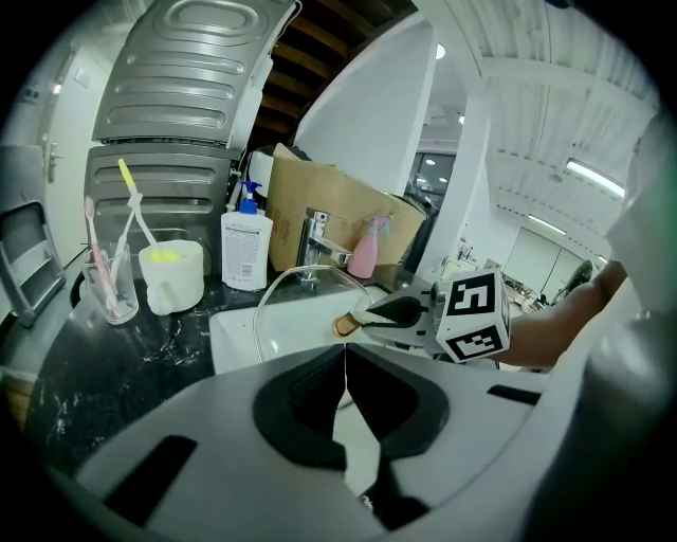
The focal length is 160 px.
Could you estimate how far the point at (374, 167) is from the camera? Measure in inches. 37.1
So how far away from us is the point at (456, 169) in this picture? Measure in inches. 47.9
Measure the straight-line distance from the point at (456, 169) to the point at (274, 313). Measure in inches. 73.7
What distance separates the point at (274, 313) from the camera? Measure in inches. 11.4
closer one? the point at (442, 257) / the point at (355, 253) point at (355, 253)
Tell me the distance from the viewpoint to the point at (460, 269). Measure in inches. 42.9
dist the point at (255, 173) to the point at (442, 257)? Measure in inches. 62.9
